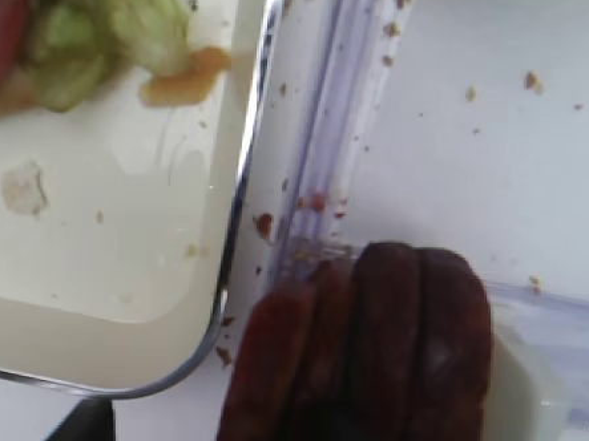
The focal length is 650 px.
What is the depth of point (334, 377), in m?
0.119
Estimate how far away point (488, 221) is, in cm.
16.3
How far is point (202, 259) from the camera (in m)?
0.174
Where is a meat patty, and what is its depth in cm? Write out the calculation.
Position in the image: (279, 324)
Endpoints: (225, 407), (279, 421)
Size in the image = √((279 - 225)² + (421 - 407)²) = 56 px
True size ≈ 1.0 cm
Depth = focal length · true size / size in the image = 650 · 1.0 / 56 = 11.6 cm
